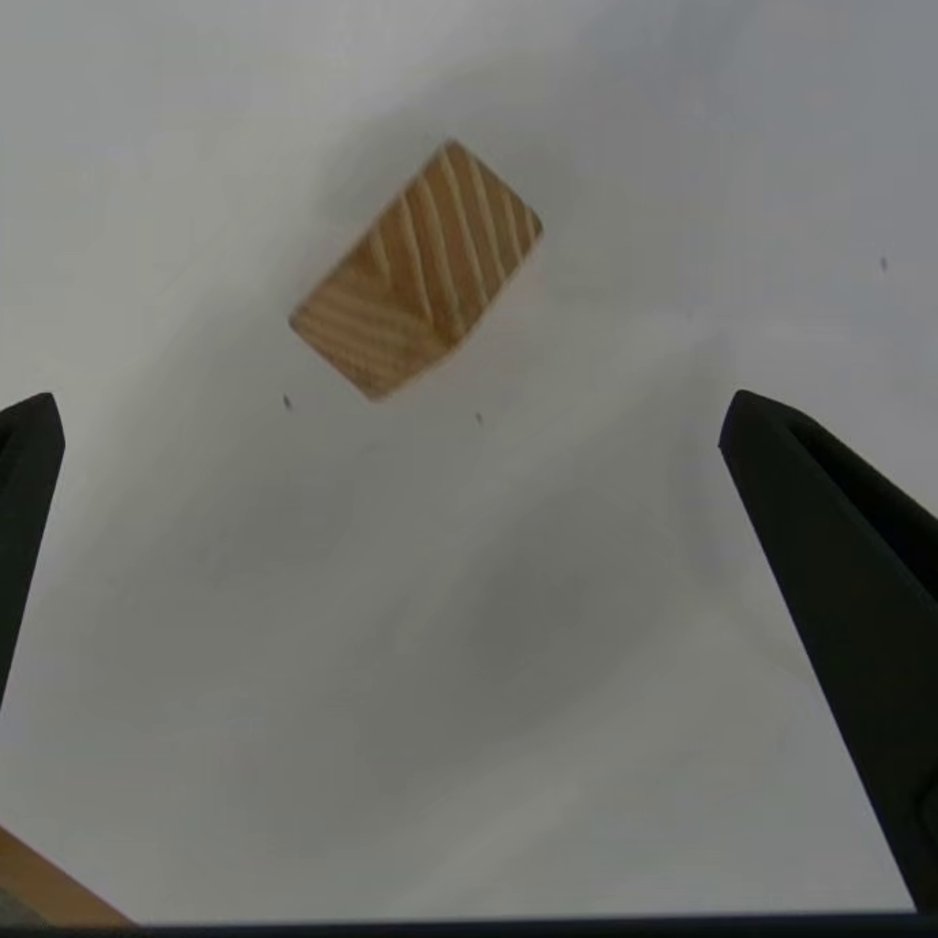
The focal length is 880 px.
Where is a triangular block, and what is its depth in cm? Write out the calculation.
Location: (417, 271)
Edges: (338, 371), (505, 183)
Span in pixels = √((505 − 338)² + (371 − 183)²) = 251 px
True span ≈ 4.8 cm
Distance = focal length × true span ÷ span in pixels = 880 × 4.8 ÷ 251 = 16.8 cm
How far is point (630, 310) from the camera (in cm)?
17.0
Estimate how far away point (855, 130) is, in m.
0.155
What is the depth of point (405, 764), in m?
0.216
